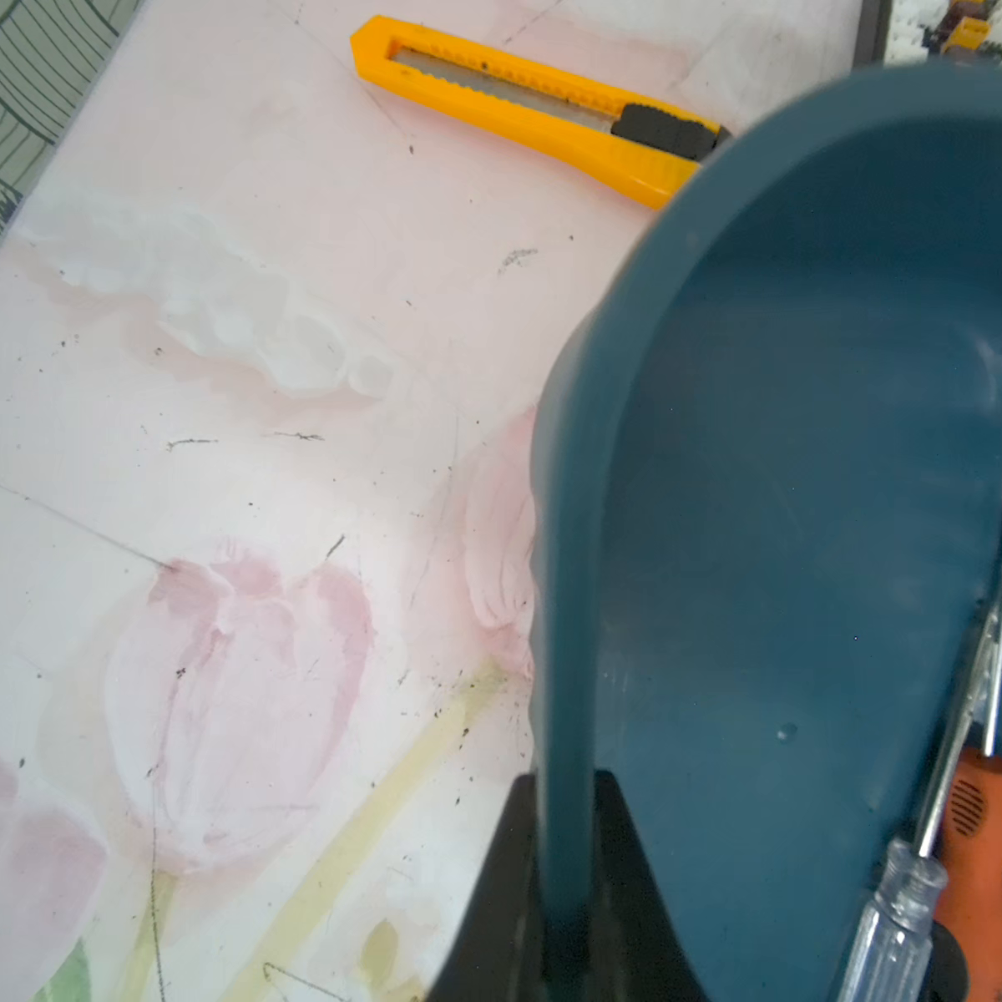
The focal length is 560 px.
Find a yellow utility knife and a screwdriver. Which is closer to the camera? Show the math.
Yellow utility knife: pixel (626, 137), depth ≈ 20.4 cm
Screwdriver: pixel (983, 805), depth ≈ 16.7 cm
Depths: 16.7 < 20.4
Closer to the camera: screwdriver
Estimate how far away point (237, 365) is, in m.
0.21
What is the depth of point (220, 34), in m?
0.22
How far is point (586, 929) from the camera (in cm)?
6.9
